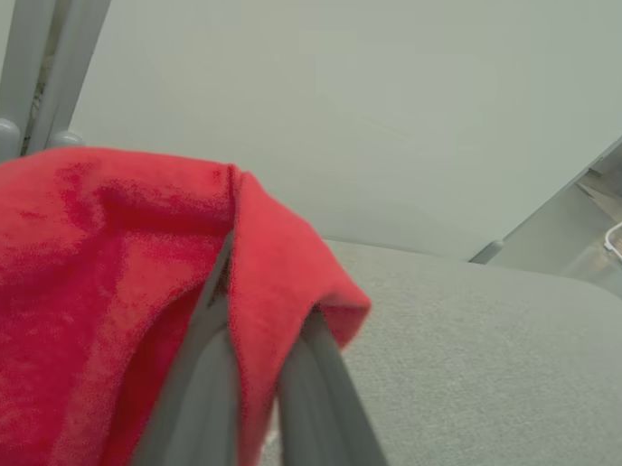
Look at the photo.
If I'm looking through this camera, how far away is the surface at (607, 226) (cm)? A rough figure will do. Looks like 349 centimetres.
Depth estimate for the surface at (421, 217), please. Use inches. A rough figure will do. Depth: 36 inches.
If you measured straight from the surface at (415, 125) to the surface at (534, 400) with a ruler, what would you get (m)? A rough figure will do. They're about 0.44 metres apart.
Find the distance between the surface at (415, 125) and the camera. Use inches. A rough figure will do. Around 28 inches.
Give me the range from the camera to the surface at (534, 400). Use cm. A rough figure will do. It's roughly 39 centimetres from the lens.
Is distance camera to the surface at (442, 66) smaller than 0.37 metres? no
